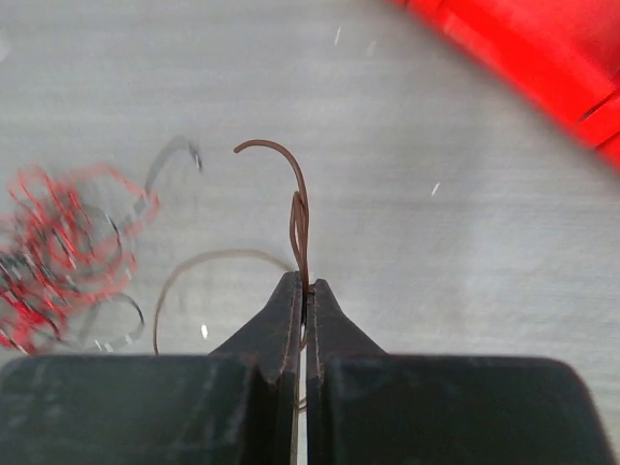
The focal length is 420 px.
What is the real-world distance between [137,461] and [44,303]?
32.0 centimetres

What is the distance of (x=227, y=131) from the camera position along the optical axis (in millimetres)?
267

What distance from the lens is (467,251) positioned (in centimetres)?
24.8

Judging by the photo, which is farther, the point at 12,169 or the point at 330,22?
the point at 12,169

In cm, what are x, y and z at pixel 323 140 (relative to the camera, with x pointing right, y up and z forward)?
(0.8, 5.6, 25.8)

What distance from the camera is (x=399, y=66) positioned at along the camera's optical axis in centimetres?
24.7

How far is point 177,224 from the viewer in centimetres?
27.7

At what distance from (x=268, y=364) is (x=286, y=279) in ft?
0.22

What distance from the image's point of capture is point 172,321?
0.925 ft

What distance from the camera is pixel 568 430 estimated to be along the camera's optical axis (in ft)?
0.10

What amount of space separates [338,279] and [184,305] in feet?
0.34

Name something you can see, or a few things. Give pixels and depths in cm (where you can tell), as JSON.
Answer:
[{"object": "thin brown wire", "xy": [299, 216]}, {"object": "red compartment tray", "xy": [548, 54], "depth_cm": 19.3}]

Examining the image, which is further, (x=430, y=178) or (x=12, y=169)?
(x=12, y=169)

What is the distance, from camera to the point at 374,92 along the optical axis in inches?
9.87

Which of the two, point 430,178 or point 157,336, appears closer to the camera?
point 430,178

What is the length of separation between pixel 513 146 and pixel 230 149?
0.556 feet

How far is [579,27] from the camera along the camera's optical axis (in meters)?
0.23

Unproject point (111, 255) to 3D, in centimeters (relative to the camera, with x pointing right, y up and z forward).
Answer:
(-13.5, -1.6, 28.6)
